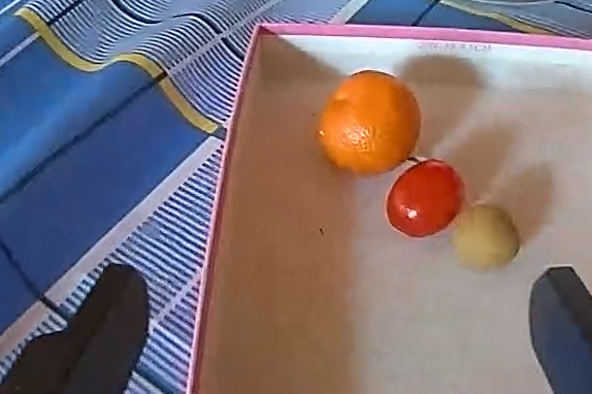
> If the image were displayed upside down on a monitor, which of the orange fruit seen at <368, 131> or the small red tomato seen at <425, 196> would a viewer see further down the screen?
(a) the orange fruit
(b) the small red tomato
a
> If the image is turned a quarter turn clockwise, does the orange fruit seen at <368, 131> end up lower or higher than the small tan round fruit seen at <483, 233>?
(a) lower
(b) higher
b
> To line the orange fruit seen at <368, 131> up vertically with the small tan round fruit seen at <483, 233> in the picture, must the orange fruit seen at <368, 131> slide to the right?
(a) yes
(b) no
a
